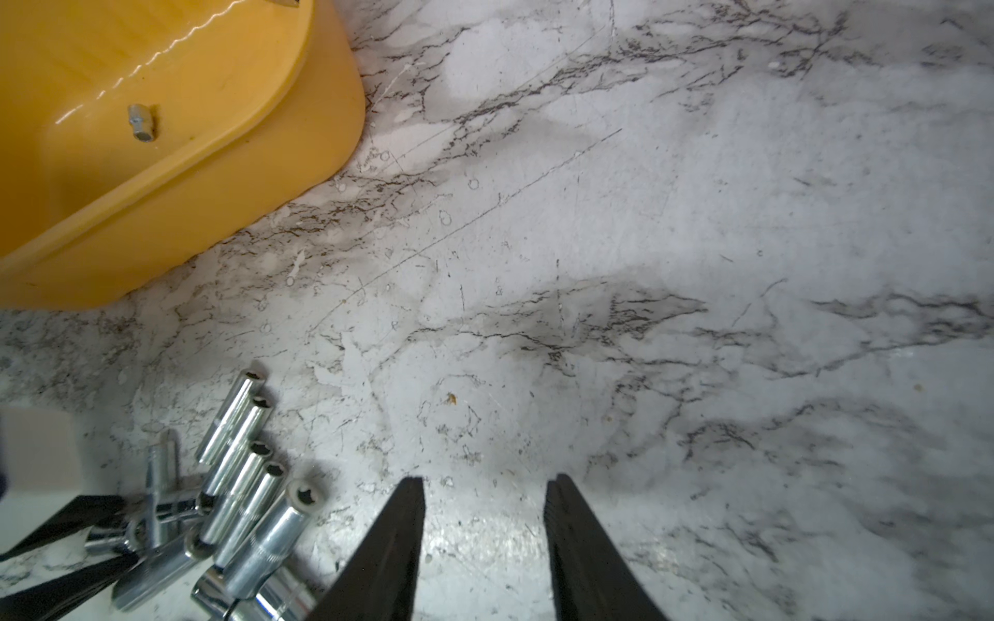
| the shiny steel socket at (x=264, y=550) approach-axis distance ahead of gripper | 3 cm |
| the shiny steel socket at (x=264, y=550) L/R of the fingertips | Left |
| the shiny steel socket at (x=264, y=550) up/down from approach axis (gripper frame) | Down 8 cm |
